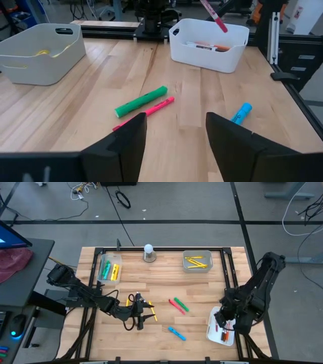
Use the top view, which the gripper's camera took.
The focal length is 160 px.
In which direction and by how much should the end effector translate sideways to align with the blue marker seen at 242,113?
right: 13.5 centimetres
displacement to the white tray seen at 209,55, fingertip origin, gripper axes
right: 10.8 centimetres, up: 0.1 centimetres and forward: 32.7 centimetres
Suppose you drive the end effector forward by 10 centimetres. Would you still come up short of the green marker seen at 140,101? Return a boolean.
true
You're trying to reach the green marker seen at 140,101. Move left or right?
left
